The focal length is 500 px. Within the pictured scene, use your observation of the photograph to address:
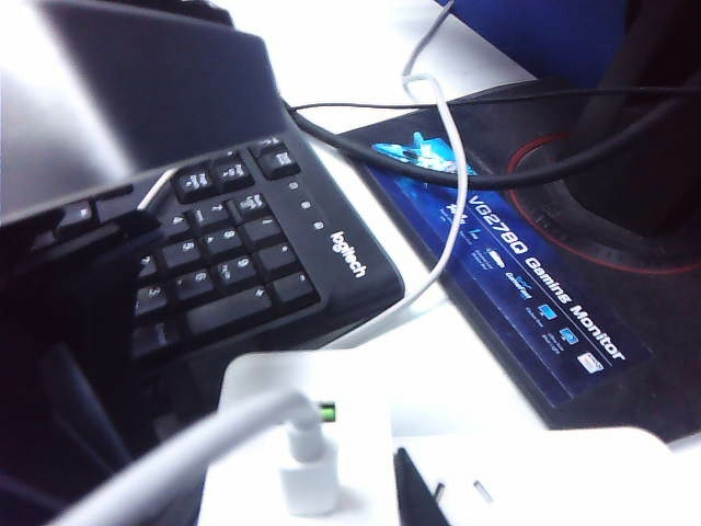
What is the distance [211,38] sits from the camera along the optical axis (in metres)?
0.071

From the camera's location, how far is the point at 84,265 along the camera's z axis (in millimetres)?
130

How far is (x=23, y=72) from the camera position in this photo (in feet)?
0.197

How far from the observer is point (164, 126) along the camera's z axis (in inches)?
2.45

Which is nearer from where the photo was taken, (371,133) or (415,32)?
(371,133)

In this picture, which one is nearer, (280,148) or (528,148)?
(280,148)

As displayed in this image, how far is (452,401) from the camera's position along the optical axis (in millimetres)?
213

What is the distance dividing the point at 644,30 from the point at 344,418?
0.821ft

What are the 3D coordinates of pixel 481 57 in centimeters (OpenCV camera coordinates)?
(10.7, -17.6, 43.2)

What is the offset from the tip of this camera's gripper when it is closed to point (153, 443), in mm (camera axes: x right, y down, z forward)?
(-45, 12, 38)

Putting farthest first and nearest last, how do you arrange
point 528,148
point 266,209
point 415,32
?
1. point 415,32
2. point 528,148
3. point 266,209

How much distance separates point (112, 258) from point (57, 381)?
0.036m

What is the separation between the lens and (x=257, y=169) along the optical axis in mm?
272

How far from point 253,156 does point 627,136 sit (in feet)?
0.611

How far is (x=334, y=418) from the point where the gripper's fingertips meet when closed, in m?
0.008

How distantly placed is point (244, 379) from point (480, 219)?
0.205m

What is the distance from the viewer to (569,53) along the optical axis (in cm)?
38.4

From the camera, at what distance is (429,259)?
0.262m

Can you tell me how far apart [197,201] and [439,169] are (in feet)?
0.477

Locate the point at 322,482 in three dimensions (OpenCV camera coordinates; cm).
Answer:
(-0.6, 3.6, 8.1)

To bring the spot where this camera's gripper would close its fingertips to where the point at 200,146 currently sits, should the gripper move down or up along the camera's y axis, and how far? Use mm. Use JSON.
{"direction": "up", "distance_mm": 53}

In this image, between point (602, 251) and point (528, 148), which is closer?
point (602, 251)

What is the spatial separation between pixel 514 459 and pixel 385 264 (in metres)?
0.107

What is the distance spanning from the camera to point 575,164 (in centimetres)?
23.8

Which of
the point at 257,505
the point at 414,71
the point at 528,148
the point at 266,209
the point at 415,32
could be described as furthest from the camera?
the point at 415,32

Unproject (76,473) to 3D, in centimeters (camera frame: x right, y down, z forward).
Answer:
(-6.2, 4.7, 11.0)

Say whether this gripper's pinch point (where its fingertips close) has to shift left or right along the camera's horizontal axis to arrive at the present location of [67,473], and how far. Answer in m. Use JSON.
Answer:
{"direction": "left", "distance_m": 0.054}
